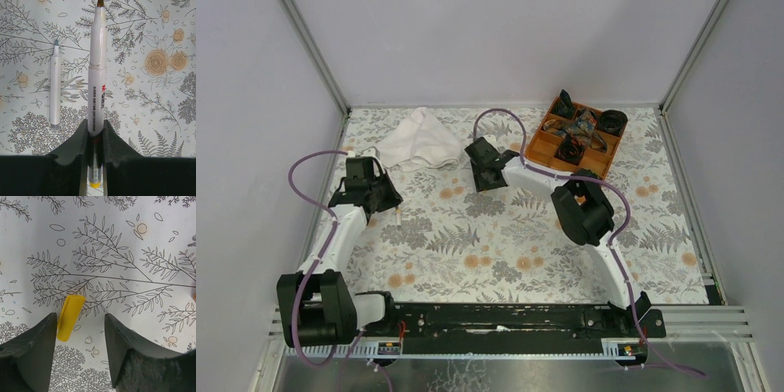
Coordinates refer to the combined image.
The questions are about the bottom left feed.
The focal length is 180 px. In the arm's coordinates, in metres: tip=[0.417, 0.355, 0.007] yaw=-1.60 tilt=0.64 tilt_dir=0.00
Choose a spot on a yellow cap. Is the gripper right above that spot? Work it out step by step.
Yellow cap: pixel (69, 317)
Where the gripper would land: (80, 316)
Offset right in the image ≈ -0.008 m
Offset up in the image ≈ 0.000 m
Image right, in the arm's axes = (cos(yaw), sin(yaw)) = (cos(-1.60), sin(-1.60)) = (-0.029, -1.000)
Image up, in the arm's axes = (-sin(yaw), cos(yaw)) = (1.000, -0.029)
Move = offset right * image right + offset up * image up = -0.008 * (-0.029, -1.000) + 0.000 * (1.000, -0.029) = (0.000, 0.008) m
Goal = tip + move = (0.417, 0.355) + (0.000, 0.008) = (0.417, 0.363) m
Distance to move = sqrt(0.000^2 + 0.008^2) = 0.008 m
Lined up (within 0.02 m)? 0.008 < 0.02, so yes
